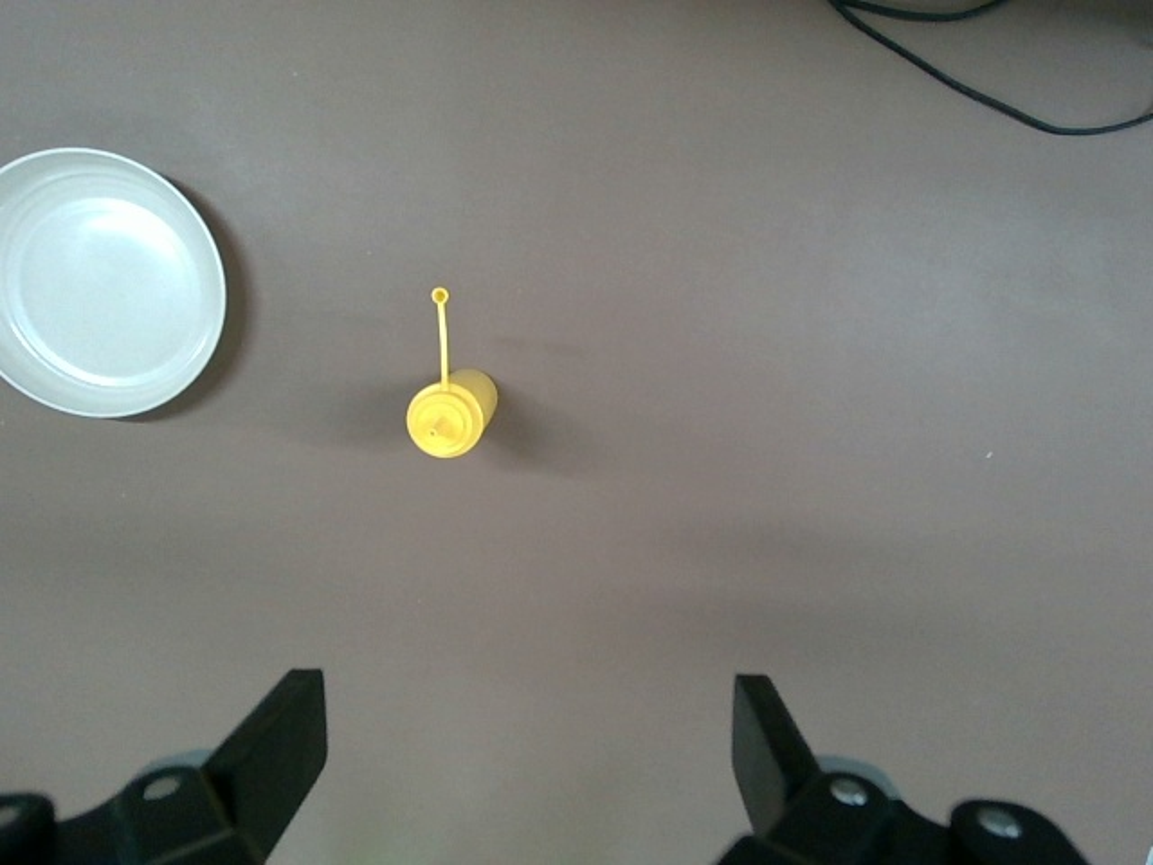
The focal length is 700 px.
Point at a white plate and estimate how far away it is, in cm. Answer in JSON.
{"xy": [110, 260], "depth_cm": 54.0}
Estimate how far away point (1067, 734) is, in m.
0.653
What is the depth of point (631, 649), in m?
0.618
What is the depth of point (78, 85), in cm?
52.5
